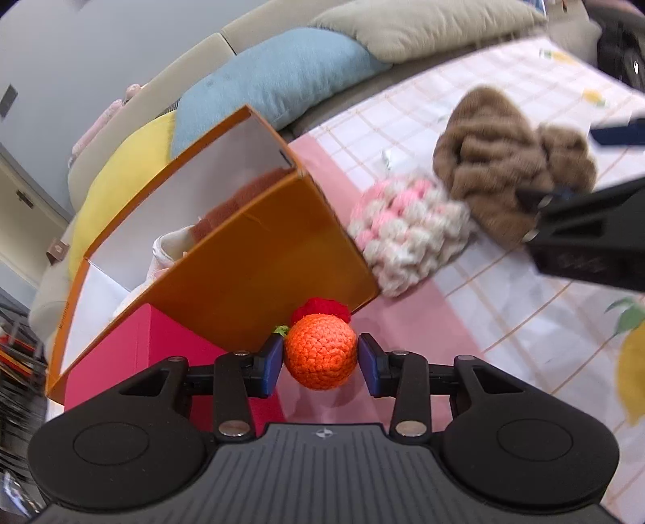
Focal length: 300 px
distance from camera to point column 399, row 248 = 189 mm
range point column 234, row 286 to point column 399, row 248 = 104 mm
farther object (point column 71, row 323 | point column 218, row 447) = point column 71, row 323
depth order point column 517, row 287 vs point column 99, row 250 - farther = point column 99, row 250
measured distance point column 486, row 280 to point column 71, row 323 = 389 mm
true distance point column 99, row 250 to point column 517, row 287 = 440 mm
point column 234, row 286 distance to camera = 160 mm
